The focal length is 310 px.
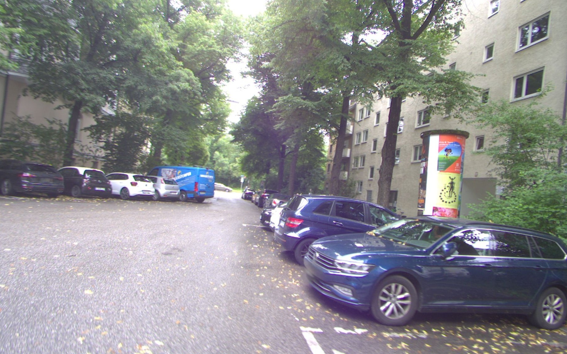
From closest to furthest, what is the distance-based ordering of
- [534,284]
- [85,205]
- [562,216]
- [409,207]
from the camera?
[534,284] < [562,216] < [85,205] < [409,207]

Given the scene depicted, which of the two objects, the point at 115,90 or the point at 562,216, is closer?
the point at 562,216

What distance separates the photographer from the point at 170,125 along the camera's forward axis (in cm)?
2508

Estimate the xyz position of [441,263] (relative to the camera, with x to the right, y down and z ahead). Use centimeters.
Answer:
(212, 112, 407)

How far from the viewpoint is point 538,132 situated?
26.7 feet

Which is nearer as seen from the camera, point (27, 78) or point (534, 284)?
point (534, 284)

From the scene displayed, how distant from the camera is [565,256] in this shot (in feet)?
16.8

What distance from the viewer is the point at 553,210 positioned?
20.8 feet

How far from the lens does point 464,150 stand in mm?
10376

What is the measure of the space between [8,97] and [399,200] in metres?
29.3

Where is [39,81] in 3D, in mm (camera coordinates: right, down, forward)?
(-13438, -5016, 17124)

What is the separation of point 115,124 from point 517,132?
19.8 m

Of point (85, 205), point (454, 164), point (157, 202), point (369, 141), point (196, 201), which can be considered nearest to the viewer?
point (454, 164)

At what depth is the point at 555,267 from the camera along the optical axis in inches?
181

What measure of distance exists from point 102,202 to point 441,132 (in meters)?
13.9

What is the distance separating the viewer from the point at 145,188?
16991 mm

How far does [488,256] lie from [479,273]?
1.02ft

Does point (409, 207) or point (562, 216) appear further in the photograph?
point (409, 207)

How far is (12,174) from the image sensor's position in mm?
11910

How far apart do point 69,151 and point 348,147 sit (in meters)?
29.7

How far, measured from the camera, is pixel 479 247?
476 centimetres

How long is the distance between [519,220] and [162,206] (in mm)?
13894

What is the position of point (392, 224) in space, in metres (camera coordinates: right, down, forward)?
(2.03, 0.85, 5.69)
